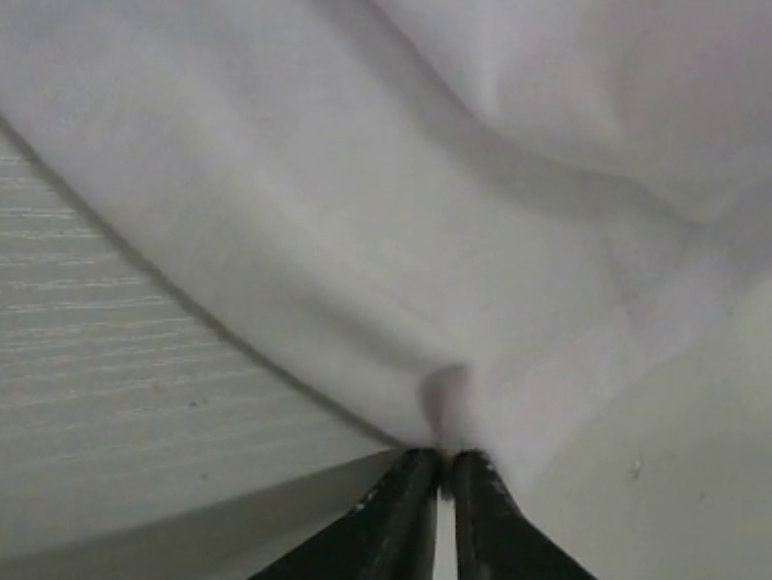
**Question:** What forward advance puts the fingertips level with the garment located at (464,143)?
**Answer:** 0.044 meters from the fingertips.

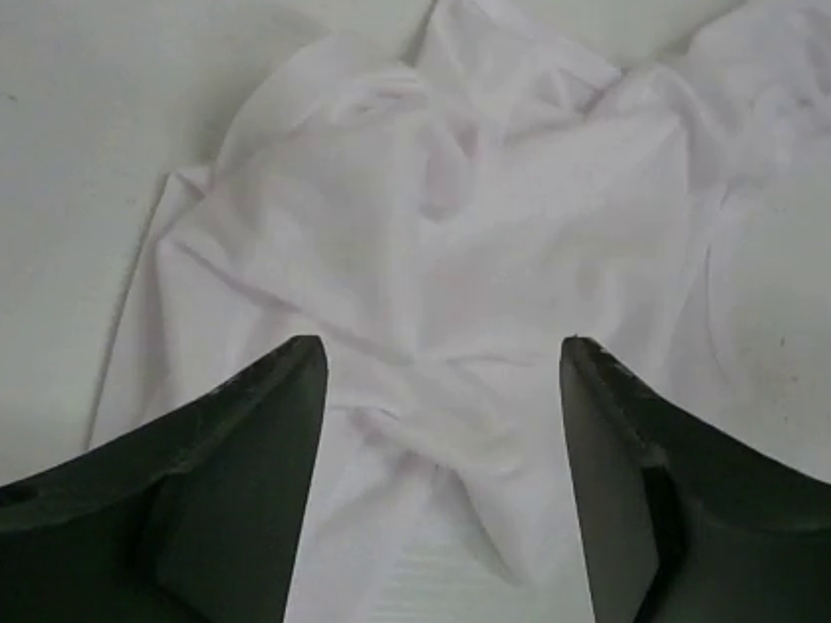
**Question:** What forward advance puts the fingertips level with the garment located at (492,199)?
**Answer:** 0.154 meters from the fingertips.

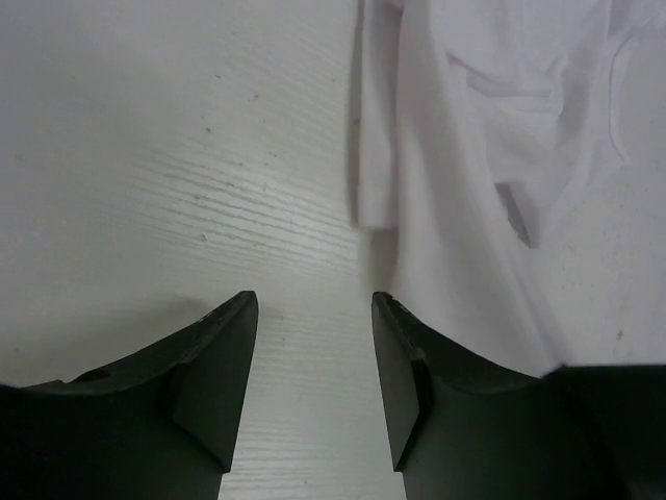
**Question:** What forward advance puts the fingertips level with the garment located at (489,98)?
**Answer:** 0.171 meters from the fingertips.

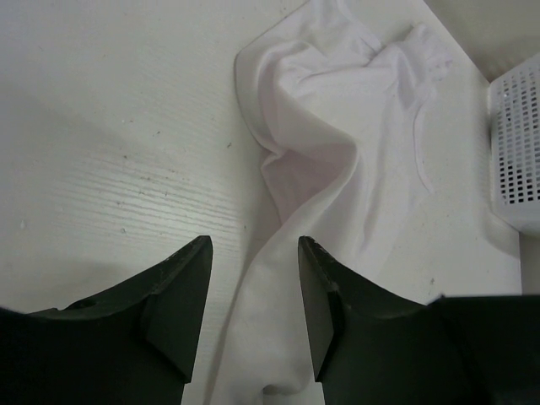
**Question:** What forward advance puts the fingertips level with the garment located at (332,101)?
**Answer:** 0.216 meters from the fingertips.

